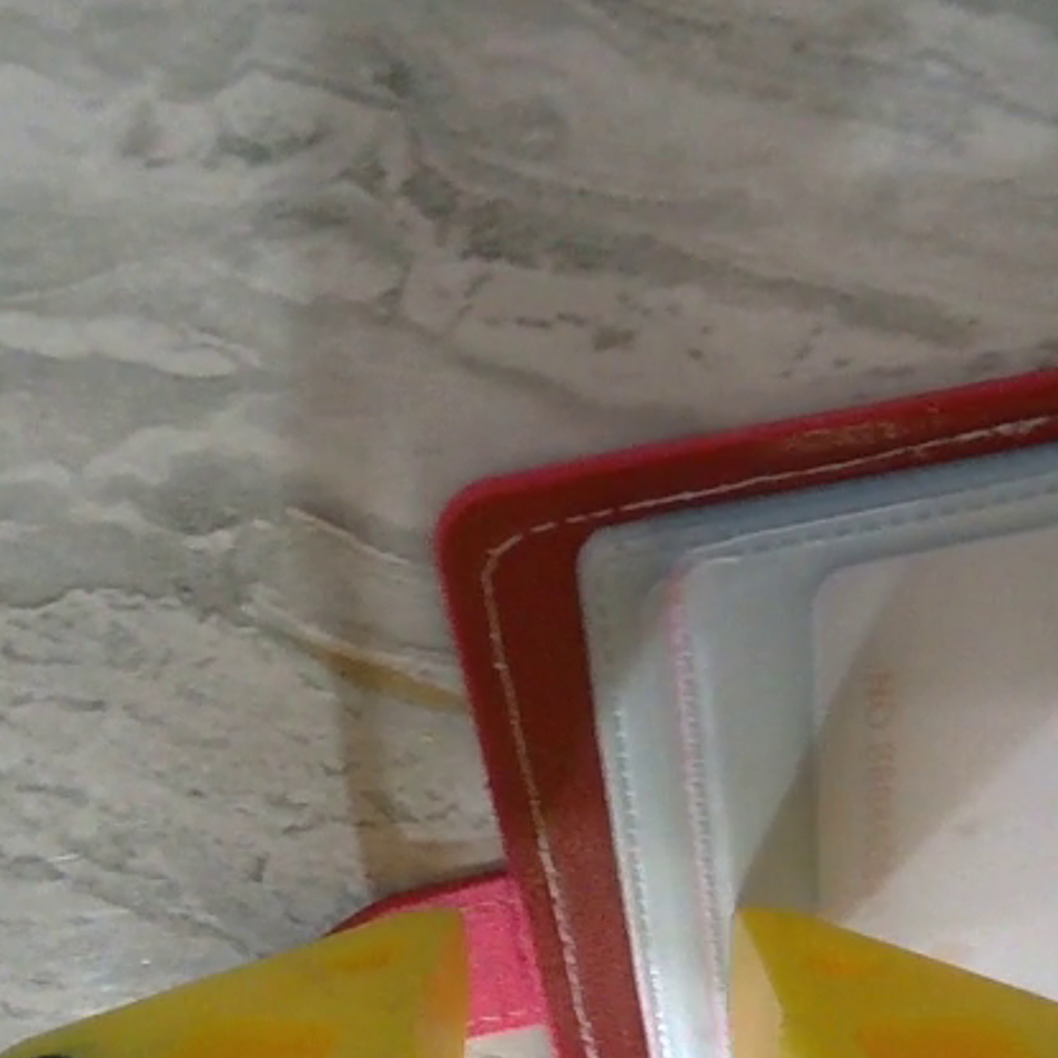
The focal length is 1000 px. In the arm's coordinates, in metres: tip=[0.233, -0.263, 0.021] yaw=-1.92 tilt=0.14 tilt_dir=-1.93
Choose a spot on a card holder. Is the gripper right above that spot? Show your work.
Card holder: at (521, 715)
Spot straight below the gripper: (593, 941)
Error right in the picture ≈ -0.006 m
Error up in the picture ≈ 0.025 m
Picture right, in the arm's axes = (cos(yaw), sin(yaw)) = (cos(-1.92), sin(-1.92)) = (-0.342, -0.940)
Picture up, in the arm's axes = (-sin(yaw), cos(yaw)) = (0.940, -0.342)
Move = error right · picture right + error up · picture up = -0.006 · (-0.342, -0.940) + 0.025 · (0.940, -0.342) = (0.026, -0.003) m
New position = tip + move = (0.233, -0.263) + (0.026, -0.003) = (0.259, -0.266) m
Length of the move = √(0.026² + (-0.003)²) = 0.026 m
Lined up (within 0.02 m)? 0.026 ≥ 0.02, so no
